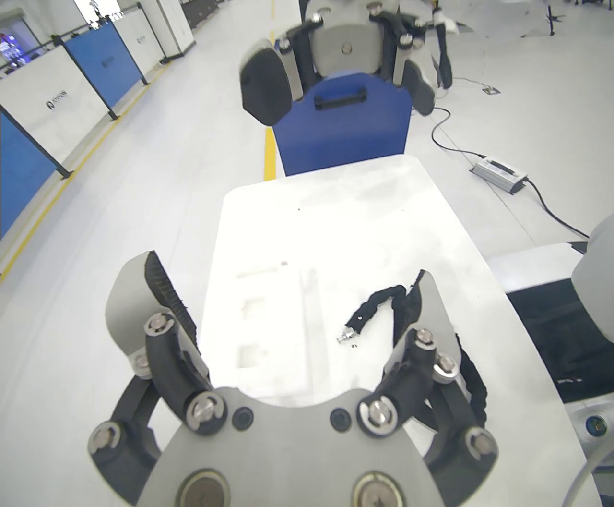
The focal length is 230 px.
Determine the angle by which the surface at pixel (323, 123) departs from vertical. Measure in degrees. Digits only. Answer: 0
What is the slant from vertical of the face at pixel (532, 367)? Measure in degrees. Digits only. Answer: 90
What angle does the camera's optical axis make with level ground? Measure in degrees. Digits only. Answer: 52
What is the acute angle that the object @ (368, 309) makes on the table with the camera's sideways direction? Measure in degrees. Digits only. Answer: 36
